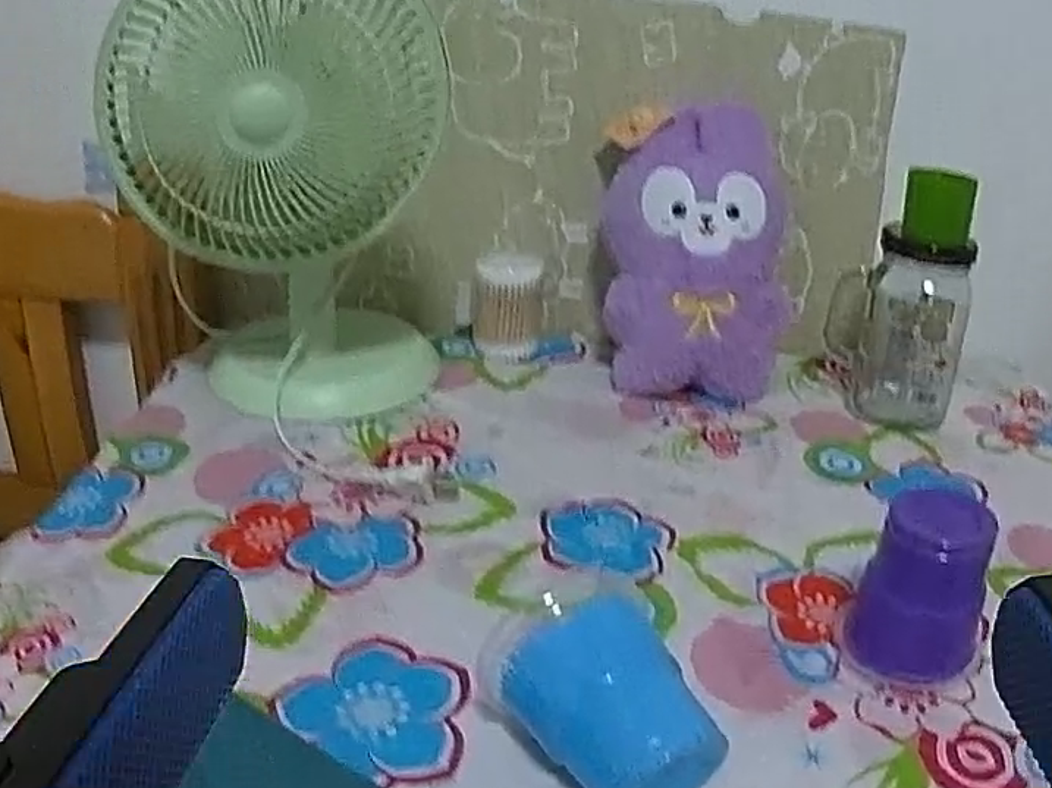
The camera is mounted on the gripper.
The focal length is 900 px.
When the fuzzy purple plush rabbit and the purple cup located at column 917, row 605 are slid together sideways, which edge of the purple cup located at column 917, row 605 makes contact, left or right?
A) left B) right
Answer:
A) left
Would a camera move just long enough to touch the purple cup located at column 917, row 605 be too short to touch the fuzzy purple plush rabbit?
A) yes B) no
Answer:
A) yes
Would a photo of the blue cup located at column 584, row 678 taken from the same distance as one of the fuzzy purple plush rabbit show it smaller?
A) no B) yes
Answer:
B) yes
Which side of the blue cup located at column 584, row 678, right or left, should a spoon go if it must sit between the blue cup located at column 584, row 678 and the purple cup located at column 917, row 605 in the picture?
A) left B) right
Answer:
B) right
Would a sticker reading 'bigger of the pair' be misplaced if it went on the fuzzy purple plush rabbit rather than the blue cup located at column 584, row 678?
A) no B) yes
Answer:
A) no
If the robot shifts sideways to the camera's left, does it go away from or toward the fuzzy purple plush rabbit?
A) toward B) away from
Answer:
B) away from
